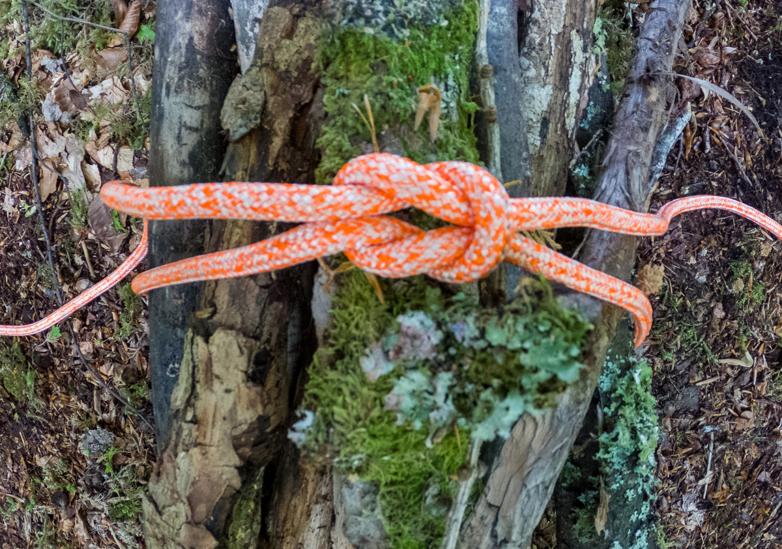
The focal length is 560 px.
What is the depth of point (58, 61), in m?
0.417
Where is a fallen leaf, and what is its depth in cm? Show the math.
Pixel: (723, 94)
Endpoints: (667, 73), (762, 131)
Size in the image = √((762 − 667)² + (131 − 73)²) = 111 px
Physical size ≈ 6.5 cm
Depth = focal length × physical size / size in the image = 560 × 6.5 / 111 = 32.8 cm
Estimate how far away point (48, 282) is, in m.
0.425
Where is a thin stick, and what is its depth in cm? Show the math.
Pixel: (708, 467)
Endpoints: (704, 498), (713, 431)
Size in the image = √((713 − 704)² + (498 − 431)²) = 68 px
Physical size ≈ 5.0 cm
Depth = focal length × physical size / size in the image = 560 × 5.0 / 68 = 41.2 cm
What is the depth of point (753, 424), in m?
0.426
